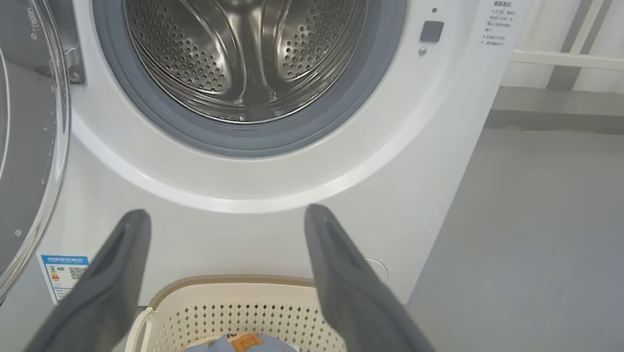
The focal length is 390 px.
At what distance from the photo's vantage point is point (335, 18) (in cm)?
43.9

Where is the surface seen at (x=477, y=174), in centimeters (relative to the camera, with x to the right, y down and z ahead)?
(41.5, -0.7, 111.7)

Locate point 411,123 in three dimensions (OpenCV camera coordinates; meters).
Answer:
(0.115, -0.063, 0.498)

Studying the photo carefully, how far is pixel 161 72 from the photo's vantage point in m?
0.415

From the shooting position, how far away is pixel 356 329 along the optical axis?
0.086 meters

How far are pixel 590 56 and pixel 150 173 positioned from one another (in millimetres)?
1551

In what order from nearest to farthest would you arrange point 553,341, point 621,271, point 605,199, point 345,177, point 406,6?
point 406,6, point 345,177, point 553,341, point 621,271, point 605,199

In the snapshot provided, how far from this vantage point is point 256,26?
1.447 feet

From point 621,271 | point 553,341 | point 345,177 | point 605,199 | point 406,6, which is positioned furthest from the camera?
point 605,199

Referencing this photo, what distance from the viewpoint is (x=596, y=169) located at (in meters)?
1.244

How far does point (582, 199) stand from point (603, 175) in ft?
0.618

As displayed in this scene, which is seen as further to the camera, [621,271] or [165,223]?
[621,271]

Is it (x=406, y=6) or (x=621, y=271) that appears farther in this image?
(x=621, y=271)

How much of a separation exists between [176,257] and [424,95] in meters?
0.378

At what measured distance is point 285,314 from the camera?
0.562m

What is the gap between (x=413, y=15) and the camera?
433 millimetres

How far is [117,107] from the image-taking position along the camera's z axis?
0.412 m

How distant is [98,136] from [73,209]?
10.8 centimetres

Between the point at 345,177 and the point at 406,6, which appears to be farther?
the point at 345,177

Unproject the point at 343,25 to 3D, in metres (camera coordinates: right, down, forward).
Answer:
(0.034, -0.164, 0.442)

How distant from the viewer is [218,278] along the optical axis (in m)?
0.526

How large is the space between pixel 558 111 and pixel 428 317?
1.040 metres

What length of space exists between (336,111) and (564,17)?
1.277 metres
